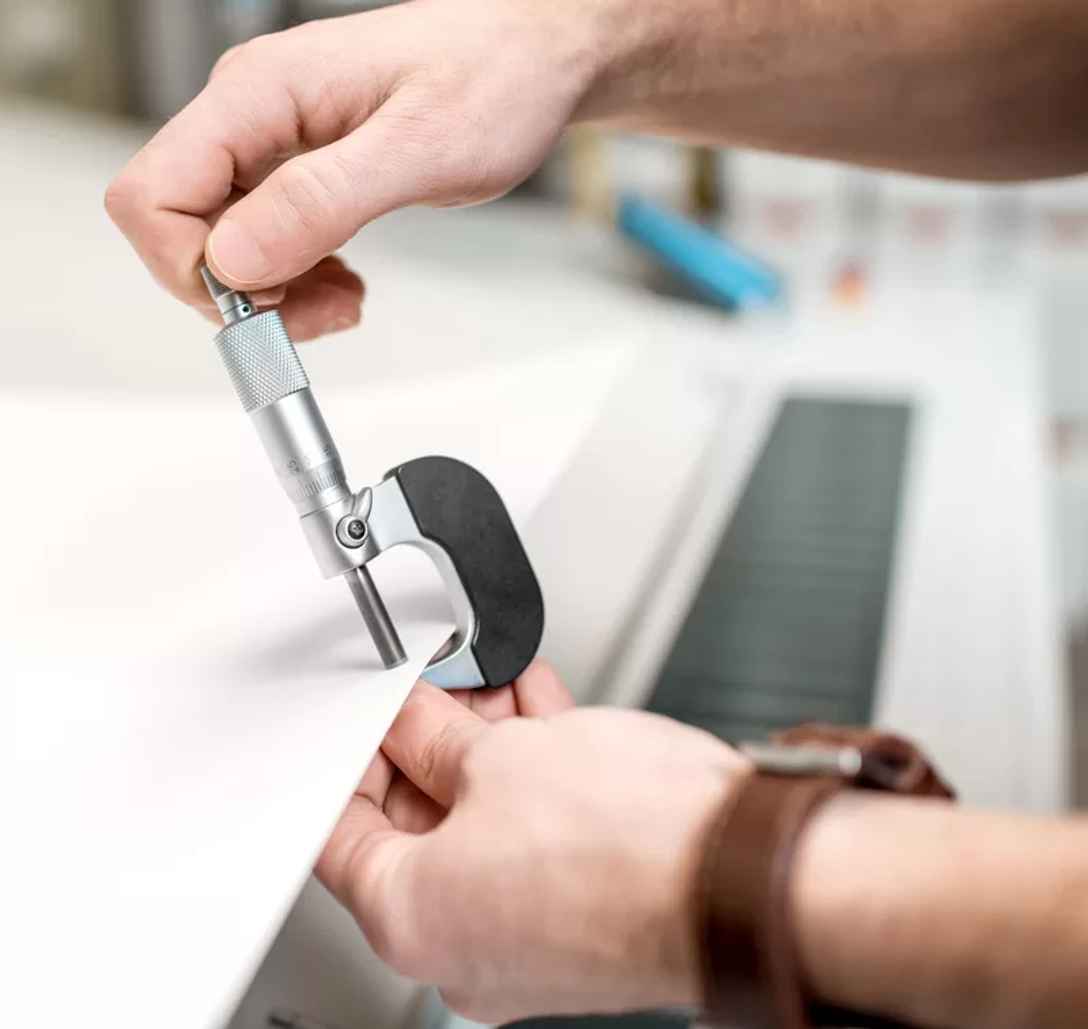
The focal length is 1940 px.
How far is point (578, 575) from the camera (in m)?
0.68
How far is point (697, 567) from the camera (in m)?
0.73
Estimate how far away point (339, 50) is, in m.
0.56
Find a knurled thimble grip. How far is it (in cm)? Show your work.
Location: (261, 360)
Edge pixels: (242, 321), (279, 398)
Apparent span = sqrt((279 - 242)^2 + (398 - 321)^2) = 85 px
Actual span ≈ 2.2 cm
Depth = focal length * actual span / apparent span = 1940 * 2.2 / 85 = 50.2 cm
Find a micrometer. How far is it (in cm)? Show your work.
Location: (386, 513)
Edge pixels: (203, 272), (525, 668)
Apparent span = sqrt((525 - 203)^2 + (668 - 272)^2) = 510 px
Actual span ≈ 13.6 cm
Depth = focal length * actual span / apparent span = 1940 * 13.6 / 510 = 51.7 cm
